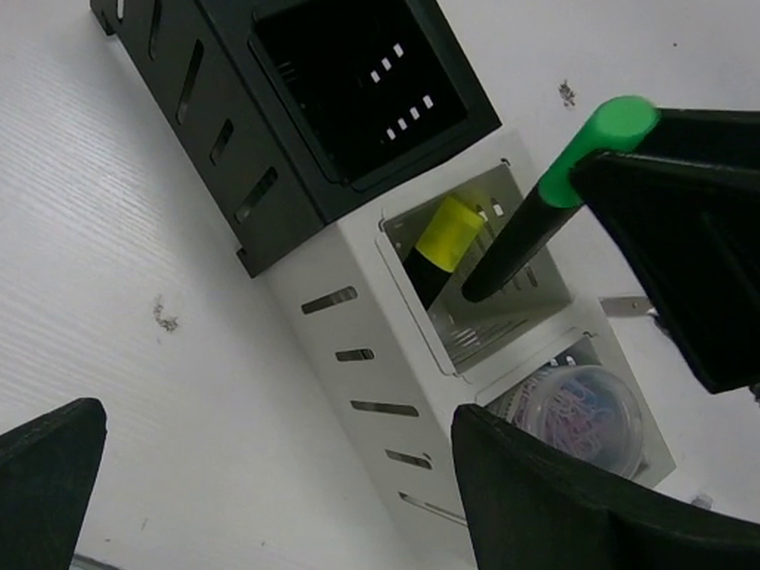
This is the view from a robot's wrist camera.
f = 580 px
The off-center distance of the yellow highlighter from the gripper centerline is 7.7 centimetres right.
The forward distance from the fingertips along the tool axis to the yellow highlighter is 14.3 centimetres.
